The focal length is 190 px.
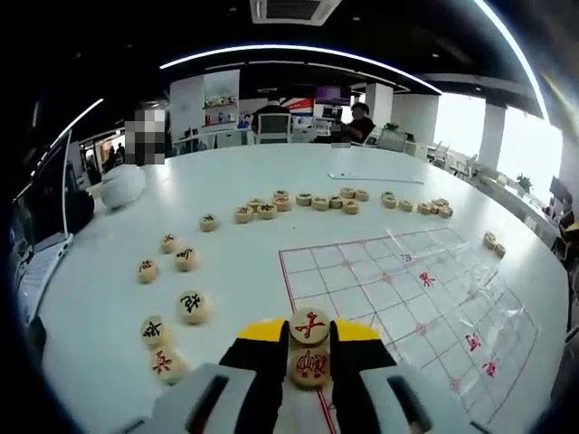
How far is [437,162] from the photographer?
11.053ft

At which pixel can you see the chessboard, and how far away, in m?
(398, 289), 0.158 m

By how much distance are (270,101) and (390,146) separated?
189.5 cm

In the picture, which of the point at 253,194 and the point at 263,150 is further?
the point at 263,150

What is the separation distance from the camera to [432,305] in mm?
139

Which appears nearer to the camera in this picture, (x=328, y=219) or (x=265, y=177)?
(x=328, y=219)

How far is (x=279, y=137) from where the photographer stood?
236.9cm

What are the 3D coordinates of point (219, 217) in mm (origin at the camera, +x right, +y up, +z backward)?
(-120, 25, -253)

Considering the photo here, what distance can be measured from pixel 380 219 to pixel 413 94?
6533mm

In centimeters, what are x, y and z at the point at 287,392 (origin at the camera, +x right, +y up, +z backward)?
(-1.0, -9.6, -8.6)

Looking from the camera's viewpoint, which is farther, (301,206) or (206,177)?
(206,177)

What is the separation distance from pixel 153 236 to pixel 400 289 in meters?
0.31

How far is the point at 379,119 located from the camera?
16.019 ft

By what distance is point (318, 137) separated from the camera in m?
2.46

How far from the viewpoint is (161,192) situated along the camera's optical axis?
348 millimetres

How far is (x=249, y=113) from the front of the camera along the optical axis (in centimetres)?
441.9

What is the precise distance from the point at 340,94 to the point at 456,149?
3.36 meters

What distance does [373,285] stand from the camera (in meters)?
0.16
